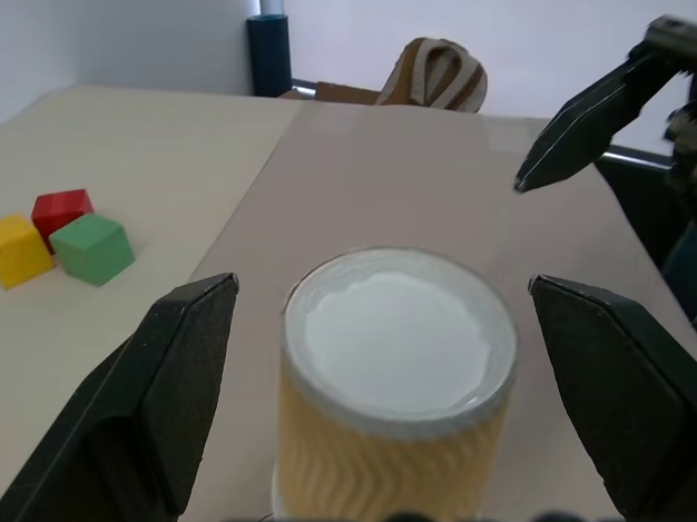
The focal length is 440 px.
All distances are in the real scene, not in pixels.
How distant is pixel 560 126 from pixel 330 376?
0.451 ft

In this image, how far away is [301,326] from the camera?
89 millimetres

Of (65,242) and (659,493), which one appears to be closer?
(659,493)

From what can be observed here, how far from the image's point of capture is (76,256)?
0.34 m

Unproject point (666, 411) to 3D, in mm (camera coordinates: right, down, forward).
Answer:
(45, 21, 62)

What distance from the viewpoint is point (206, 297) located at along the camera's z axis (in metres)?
0.08

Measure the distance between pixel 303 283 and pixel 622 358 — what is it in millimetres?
62

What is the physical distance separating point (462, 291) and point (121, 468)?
7.6 cm

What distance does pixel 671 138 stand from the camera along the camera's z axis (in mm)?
193

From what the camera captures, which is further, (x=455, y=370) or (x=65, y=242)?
(x=65, y=242)

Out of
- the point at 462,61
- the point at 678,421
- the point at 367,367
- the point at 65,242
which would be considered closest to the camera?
the point at 678,421

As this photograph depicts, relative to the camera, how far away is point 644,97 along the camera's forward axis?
0.577ft

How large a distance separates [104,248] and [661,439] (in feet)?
1.22

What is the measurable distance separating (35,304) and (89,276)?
1.68 inches

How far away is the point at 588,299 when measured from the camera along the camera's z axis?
0.08m

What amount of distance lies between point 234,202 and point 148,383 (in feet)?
1.36

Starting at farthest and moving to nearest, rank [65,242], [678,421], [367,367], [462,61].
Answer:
[462,61], [65,242], [367,367], [678,421]

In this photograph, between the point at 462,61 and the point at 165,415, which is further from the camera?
the point at 462,61

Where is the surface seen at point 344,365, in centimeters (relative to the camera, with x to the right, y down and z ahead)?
(-0.1, 2.0, 8.3)

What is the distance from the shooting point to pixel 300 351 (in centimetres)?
8.3

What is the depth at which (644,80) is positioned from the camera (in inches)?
6.80

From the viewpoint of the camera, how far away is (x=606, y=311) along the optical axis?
0.249ft

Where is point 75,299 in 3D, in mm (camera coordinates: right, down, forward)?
(-213, 30, 339)
